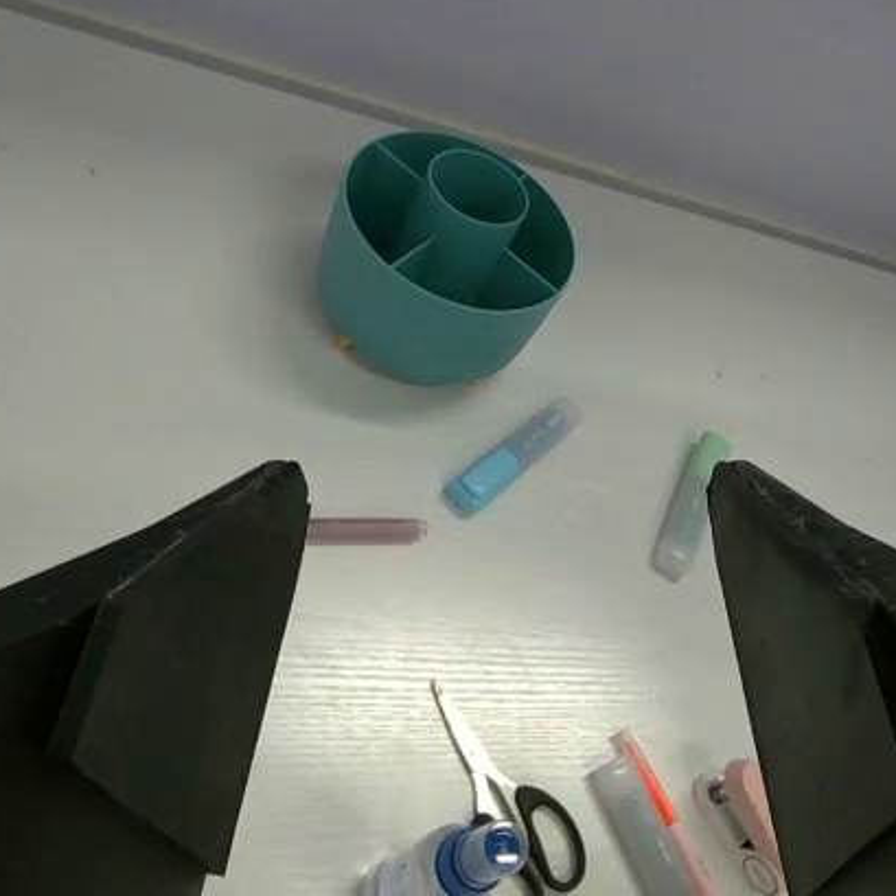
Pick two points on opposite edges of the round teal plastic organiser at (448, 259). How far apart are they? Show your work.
Actual size ≈ 14.7 cm
Edges: (397, 377), (488, 150)
Size in pixels = √((488 − 397)² + (377 − 150)²) = 245 px
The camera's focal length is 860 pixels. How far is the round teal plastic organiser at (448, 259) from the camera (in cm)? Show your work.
Distance from the camera = focal length × actual size / size in pixels = 860 × 14.7 / 245 = 51.6 cm
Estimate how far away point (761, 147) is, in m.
0.80
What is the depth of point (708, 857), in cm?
44.9
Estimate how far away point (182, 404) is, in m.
0.47
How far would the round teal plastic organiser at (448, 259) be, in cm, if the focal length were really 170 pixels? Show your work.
Distance from the camera = focal length × actual size / size in pixels = 170 × 14.7 / 245 = 10.2 cm
